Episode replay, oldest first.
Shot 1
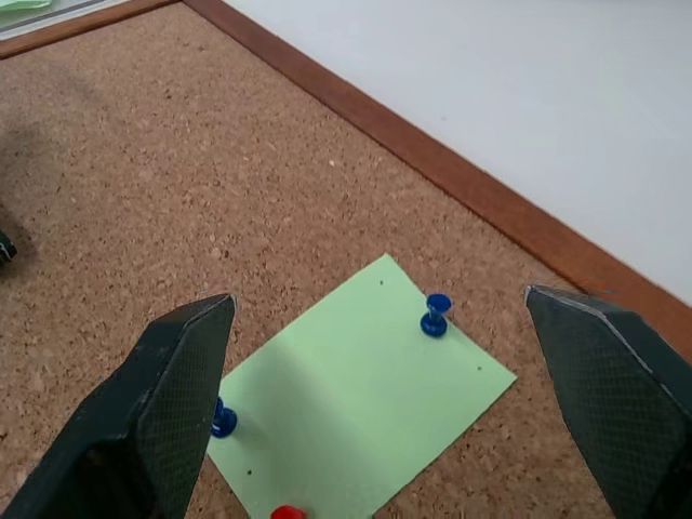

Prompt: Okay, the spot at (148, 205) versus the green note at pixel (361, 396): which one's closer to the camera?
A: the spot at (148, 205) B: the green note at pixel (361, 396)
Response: B

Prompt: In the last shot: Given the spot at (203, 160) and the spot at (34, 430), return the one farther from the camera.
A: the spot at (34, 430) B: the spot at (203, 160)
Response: B

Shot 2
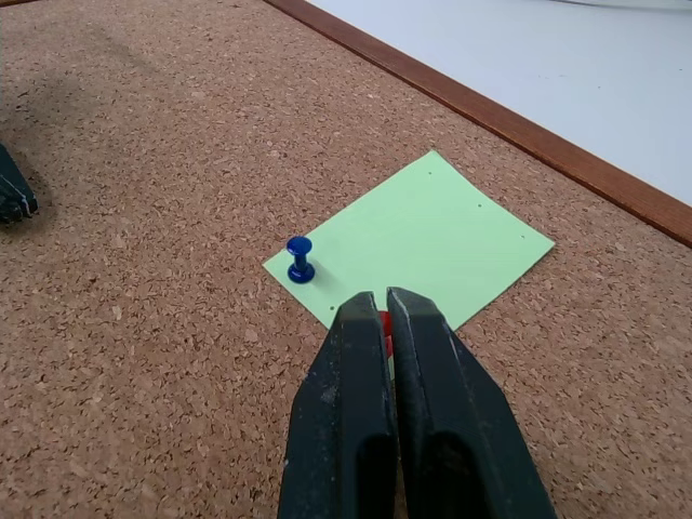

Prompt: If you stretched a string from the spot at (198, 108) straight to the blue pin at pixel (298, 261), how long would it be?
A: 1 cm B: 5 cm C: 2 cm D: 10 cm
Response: D

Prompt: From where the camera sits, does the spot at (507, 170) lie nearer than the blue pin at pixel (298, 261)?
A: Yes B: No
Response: B

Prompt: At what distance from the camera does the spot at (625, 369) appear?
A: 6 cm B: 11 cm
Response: B

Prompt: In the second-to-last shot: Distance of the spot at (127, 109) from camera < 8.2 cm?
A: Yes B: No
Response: B

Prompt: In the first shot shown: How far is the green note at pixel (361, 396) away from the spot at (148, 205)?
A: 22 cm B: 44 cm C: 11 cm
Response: C

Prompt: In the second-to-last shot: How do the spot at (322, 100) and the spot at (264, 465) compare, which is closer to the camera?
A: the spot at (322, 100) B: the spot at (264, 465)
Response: B

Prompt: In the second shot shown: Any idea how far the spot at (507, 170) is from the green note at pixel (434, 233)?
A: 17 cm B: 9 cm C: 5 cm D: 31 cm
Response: C

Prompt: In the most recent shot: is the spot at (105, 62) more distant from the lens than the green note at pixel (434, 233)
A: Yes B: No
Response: A

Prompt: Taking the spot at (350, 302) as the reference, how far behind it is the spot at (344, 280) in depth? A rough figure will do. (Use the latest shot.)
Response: 3 cm

